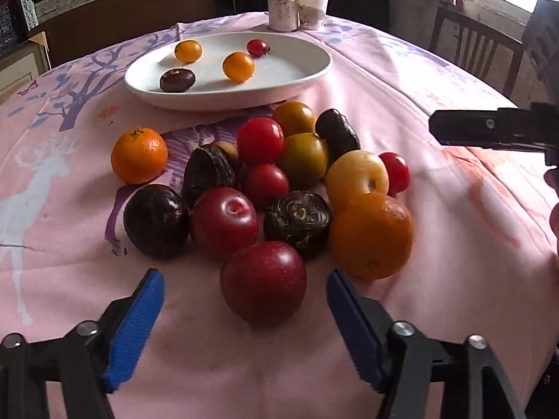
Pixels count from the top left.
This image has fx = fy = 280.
Operator: Splitting the picture with one vertical line so the dark passion fruit located at (177, 80) and the red plum land on different sides, which side gets the dark passion fruit located at (177, 80): right or left?
Robot: Left
Operator: Reading the image from its left edge, does the dark passion fruit located at (177, 80) come later than the red plum?
Robot: No
Operator: By the rule that equal-sized things look smaller with distance, which of two equal-sized objects at these positions would seem largest, the red plum or the dark passion fruit located at (177, 80)?
Robot: The red plum
Operator: With fake shallow focus locked on the nearest part of the scene, which of the paper cup or the red plum would look crisper?
Robot: The red plum
Operator: If each object's y is its pixel distance from the top edge of the image, which is farther from zero, the red plum or the paper cup?
Robot: The red plum
